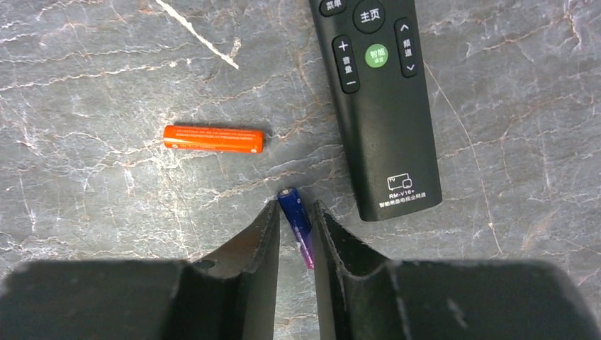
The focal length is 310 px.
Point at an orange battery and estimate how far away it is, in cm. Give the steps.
Pixel: (212, 139)
Edge pixels: (163, 136), (263, 142)
Apparent size = sqrt((263 - 163)**2 + (142 - 136)**2) = 100 px
Actual size ~ 4.3 cm
Distance = focal length * actual size / apparent size = 310 * 4.3 / 100 = 13.3 cm
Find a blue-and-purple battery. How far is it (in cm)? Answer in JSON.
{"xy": [295, 225], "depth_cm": 15.1}
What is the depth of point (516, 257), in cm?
16.7
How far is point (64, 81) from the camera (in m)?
0.132
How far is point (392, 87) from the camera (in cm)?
12.5
